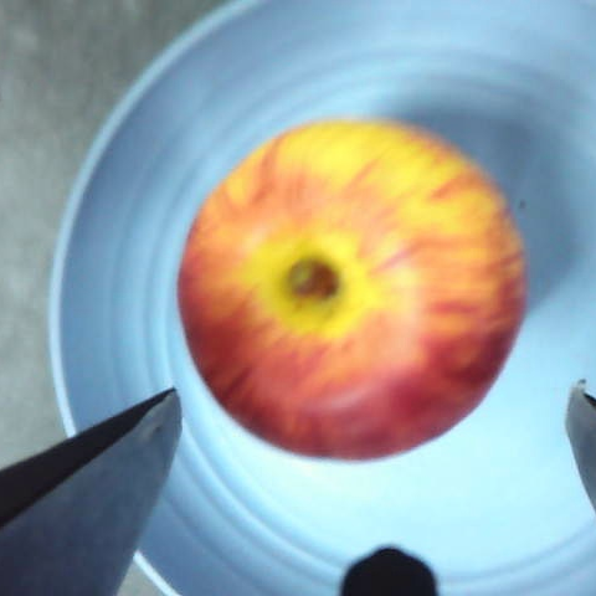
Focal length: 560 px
Side to side, the width of the apple is about 6.5 centimetres.
Along the camera's viewing axis, the apple is 9.6 centimetres out.
